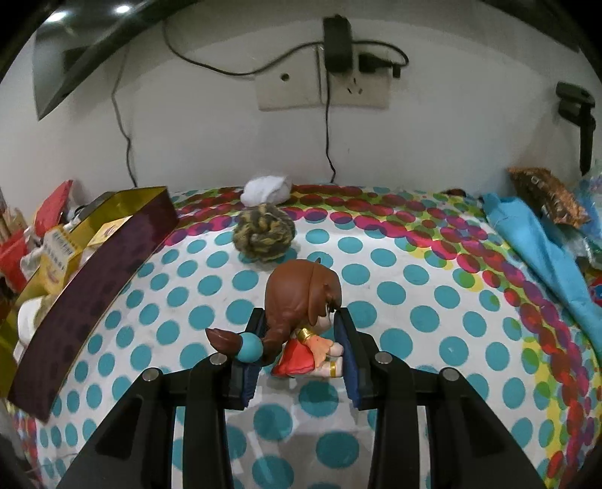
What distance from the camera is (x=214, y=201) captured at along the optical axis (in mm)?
326

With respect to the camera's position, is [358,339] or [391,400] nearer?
[391,400]

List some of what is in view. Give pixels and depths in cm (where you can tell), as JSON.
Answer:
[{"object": "blue cloth", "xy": [534, 233]}, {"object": "yellow-and-dark yarn ball", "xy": [263, 235], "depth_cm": 18.2}]

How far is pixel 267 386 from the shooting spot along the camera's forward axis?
0.424ft

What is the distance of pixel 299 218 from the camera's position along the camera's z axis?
26.7 cm

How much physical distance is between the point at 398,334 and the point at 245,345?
11.4 cm

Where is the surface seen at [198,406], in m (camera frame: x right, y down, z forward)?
(-0.030, 0.045, 0.053)

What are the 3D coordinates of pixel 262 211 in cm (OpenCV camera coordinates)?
(-3.1, -3.6, 18.5)

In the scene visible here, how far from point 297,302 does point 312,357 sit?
2.6cm

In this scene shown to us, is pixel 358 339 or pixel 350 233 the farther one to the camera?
pixel 350 233

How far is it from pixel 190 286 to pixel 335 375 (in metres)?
0.165

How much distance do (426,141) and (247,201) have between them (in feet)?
0.831

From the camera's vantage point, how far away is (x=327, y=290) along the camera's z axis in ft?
0.354

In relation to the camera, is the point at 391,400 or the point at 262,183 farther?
the point at 262,183

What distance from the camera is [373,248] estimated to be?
0.217 metres

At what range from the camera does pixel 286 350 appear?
0.100m

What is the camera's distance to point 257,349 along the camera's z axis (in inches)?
3.26

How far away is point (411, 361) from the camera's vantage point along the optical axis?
0.130 meters
